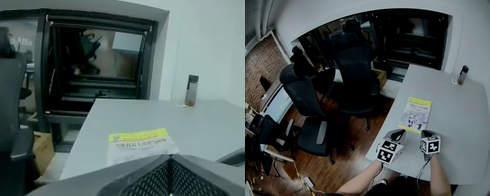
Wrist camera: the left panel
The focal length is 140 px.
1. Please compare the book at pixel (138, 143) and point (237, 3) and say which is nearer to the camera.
book at pixel (138, 143)
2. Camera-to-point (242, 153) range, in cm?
16.1
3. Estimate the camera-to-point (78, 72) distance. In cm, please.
171.1
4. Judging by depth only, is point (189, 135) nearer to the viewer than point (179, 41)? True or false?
true
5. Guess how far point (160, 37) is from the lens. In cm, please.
93.8
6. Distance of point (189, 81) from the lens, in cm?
77.0
